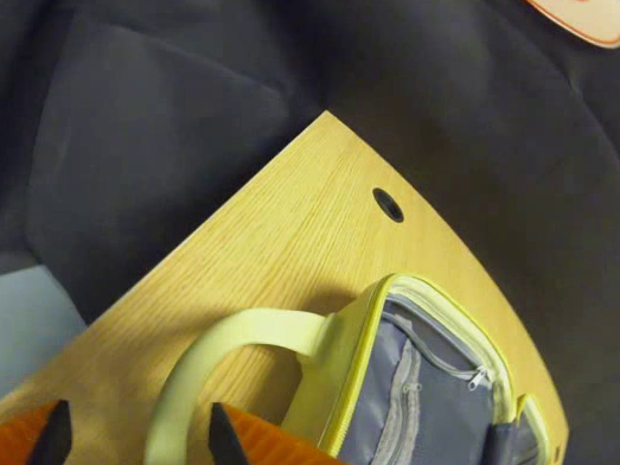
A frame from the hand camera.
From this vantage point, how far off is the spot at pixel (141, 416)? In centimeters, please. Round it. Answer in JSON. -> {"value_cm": 15}
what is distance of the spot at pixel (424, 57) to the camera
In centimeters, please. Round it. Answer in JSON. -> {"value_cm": 47}
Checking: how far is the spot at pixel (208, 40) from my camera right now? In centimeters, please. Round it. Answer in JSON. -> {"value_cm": 50}
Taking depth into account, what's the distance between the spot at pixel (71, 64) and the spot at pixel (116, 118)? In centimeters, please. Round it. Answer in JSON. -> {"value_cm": 13}
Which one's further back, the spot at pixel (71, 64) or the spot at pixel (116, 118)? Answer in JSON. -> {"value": "spot at pixel (116, 118)"}
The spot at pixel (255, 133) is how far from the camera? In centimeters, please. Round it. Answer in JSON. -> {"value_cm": 61}
